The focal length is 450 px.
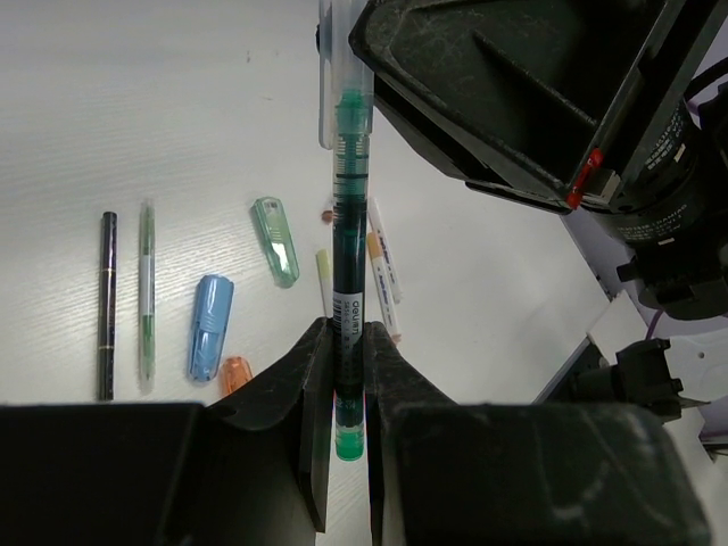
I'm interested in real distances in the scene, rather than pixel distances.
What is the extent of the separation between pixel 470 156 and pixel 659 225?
0.120 m

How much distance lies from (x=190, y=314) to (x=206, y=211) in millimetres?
96

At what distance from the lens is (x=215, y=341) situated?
34.2 cm

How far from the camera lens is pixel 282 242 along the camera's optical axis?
16.19 inches

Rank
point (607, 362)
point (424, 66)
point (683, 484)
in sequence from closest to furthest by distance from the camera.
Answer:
point (683, 484) → point (424, 66) → point (607, 362)

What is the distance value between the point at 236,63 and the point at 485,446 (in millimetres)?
526

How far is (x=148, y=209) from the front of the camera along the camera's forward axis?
14.11 inches

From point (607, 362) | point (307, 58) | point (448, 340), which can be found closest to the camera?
point (448, 340)

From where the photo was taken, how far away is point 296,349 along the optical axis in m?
0.111

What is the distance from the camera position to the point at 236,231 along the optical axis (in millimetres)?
398

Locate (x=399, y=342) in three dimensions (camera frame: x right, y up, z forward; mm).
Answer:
(34, -66, 461)

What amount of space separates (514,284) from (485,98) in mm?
524

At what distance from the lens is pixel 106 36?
39.5 centimetres

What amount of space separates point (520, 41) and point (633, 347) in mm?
497

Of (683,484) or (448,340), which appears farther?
(448,340)

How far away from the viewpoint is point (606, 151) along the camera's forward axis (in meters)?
0.148

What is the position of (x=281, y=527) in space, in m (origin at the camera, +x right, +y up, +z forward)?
(-0.012, -0.036, 0.064)

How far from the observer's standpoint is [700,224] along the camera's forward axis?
219 millimetres

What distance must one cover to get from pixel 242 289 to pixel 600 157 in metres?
0.303

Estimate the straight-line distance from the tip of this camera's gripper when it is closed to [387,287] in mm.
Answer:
323

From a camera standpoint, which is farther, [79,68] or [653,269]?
[79,68]

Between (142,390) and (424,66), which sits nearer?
(424,66)

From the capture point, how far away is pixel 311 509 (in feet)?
0.251

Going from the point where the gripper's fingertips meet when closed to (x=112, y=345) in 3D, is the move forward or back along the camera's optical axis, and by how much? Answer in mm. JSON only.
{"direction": "forward", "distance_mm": 157}

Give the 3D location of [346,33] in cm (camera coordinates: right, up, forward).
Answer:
(-0.5, 6.0, 10.8)

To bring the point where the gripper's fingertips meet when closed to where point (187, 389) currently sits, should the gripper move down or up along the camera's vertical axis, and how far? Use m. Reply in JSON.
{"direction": "down", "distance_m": 0.065}

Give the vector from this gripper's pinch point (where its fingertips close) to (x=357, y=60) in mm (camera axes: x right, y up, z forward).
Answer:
(3, 70, -40)
